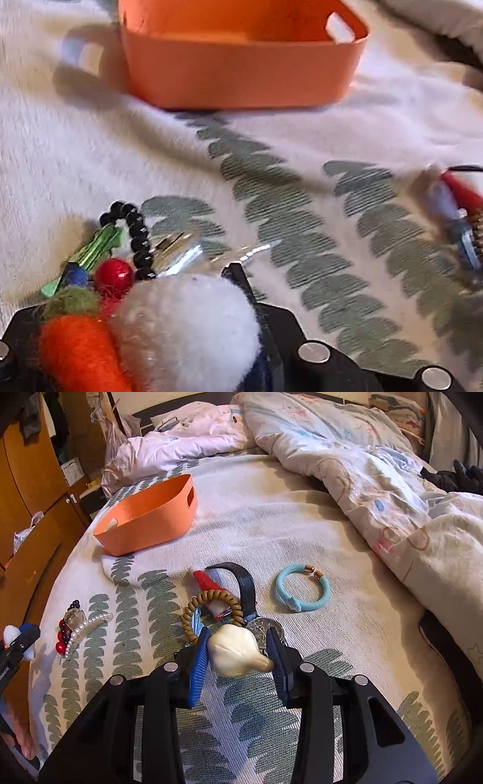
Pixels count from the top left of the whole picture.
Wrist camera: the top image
<question>How far away does the orange carrot at x=101, y=388 sit from the point where this was shot?</question>
<answer>~71 mm.</answer>
<question>Could you work out the distance between the spot at x=477, y=197 and the spot at x=433, y=382?</question>
<answer>~240 mm.</answer>
<question>what is distance between the spot at x=369, y=194 and the white pompom at x=189, y=341</question>
<answer>~230 mm.</answer>
<question>What is the depth value of the white pompom at x=189, y=341?</question>
<answer>~78 mm.</answer>
<question>For this image, is the camera closer to the spot at x=433, y=382 or not, when compared with the spot at x=127, y=73? (yes/no)</question>
<answer>Yes.</answer>
<question>What's the distance to the spot at x=369, y=194 from the camera position?</question>
<answer>~283 mm.</answer>
<question>Say the depth of the spot at x=477, y=197.</question>
<answer>~269 mm.</answer>
